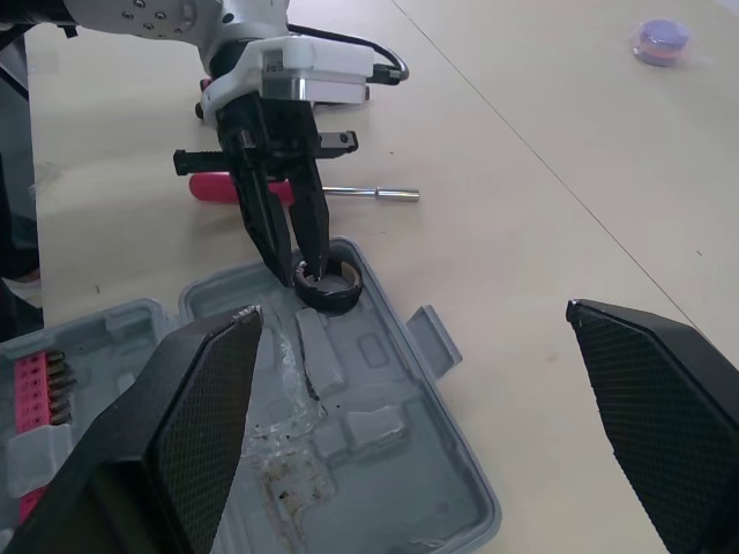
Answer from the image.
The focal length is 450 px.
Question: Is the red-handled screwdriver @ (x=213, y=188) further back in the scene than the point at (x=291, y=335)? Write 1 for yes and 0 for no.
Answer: 1

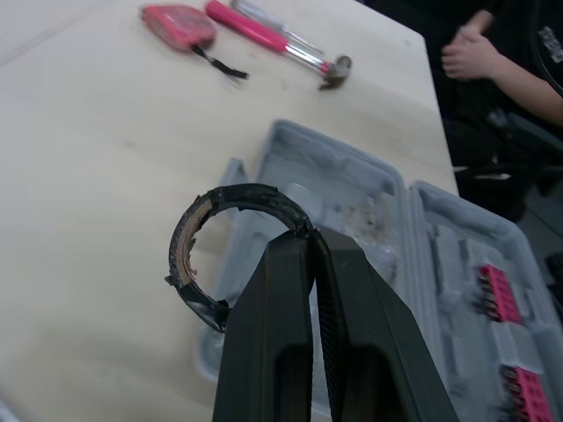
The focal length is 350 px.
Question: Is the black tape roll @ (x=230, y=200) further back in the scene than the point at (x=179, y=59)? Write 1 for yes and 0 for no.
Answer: 0

